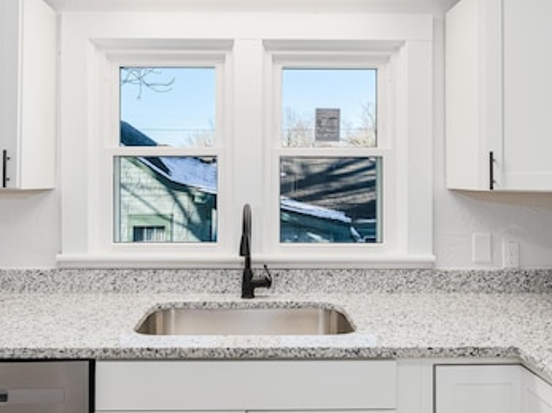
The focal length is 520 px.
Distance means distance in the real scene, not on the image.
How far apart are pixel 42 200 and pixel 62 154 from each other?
22cm

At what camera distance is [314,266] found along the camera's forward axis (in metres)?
2.29

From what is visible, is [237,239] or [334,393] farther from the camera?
[237,239]

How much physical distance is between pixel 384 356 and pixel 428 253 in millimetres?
785

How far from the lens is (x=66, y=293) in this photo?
2235 mm

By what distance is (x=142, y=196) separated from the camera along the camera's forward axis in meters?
2.36

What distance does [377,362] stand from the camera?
165cm

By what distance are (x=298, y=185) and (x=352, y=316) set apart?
0.68 meters

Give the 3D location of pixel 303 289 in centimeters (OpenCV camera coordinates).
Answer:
(11, 35, 229)

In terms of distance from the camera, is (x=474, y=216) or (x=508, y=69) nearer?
(x=508, y=69)

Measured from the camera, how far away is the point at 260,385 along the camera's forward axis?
1.62m

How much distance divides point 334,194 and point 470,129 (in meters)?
0.64

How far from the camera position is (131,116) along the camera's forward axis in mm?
2329

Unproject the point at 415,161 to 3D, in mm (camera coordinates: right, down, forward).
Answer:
(602, -199, 2285)

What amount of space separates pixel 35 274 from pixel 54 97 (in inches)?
30.0

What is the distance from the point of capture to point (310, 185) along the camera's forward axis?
7.83 ft

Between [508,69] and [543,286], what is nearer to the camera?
[508,69]

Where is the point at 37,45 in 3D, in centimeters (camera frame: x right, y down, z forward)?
(-95, -64, 200)

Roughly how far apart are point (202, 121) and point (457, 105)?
1088mm

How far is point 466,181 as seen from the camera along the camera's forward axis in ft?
6.89

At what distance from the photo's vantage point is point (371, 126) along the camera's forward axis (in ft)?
7.84
